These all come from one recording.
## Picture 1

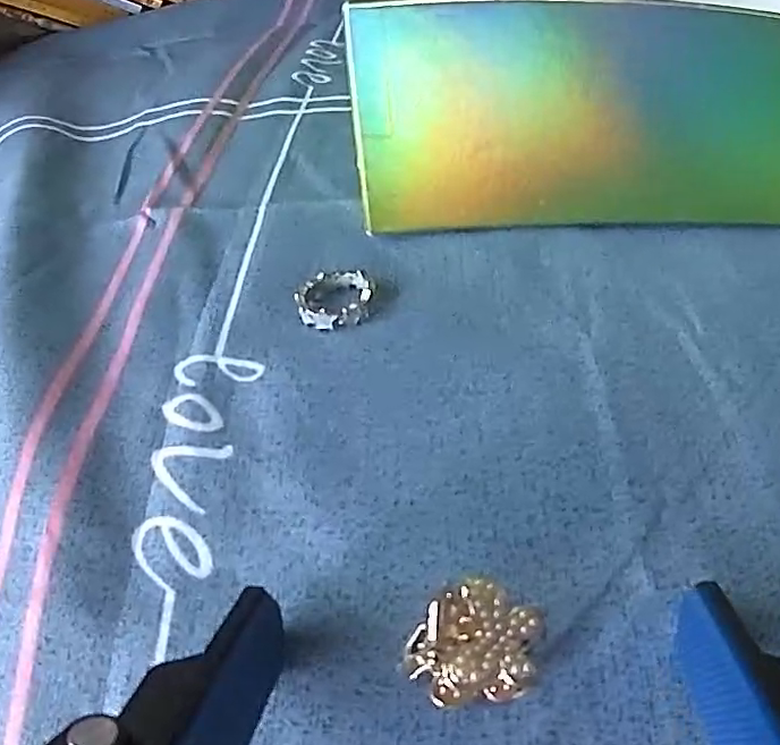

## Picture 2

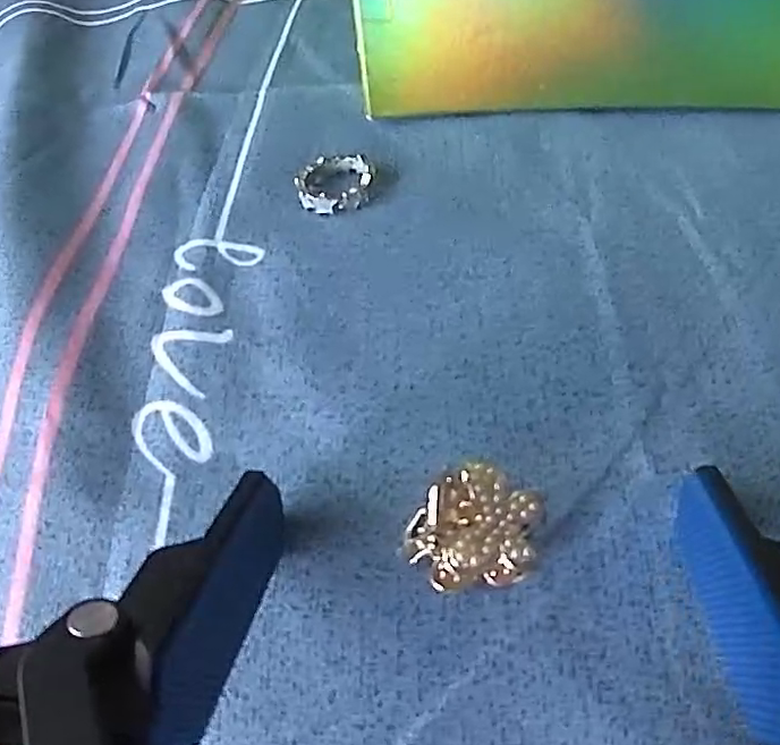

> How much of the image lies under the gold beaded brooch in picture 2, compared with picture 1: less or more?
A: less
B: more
B
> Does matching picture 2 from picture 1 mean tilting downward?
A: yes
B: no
A
